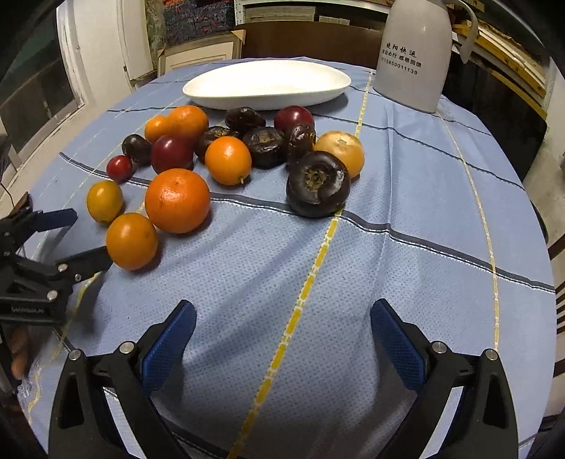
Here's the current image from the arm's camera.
As far as I can tell, the point at 397,69 is 25.1 cm from the camera.
Along the camera's viewing axis, the point at 183,292 is 11.8 cm out.
The z-distance from the camera to the point at 362,100 is 28.5 cm.
From the viewpoint, the point at 391,127 is farther than the point at 229,324 by approximately 11.7 cm.
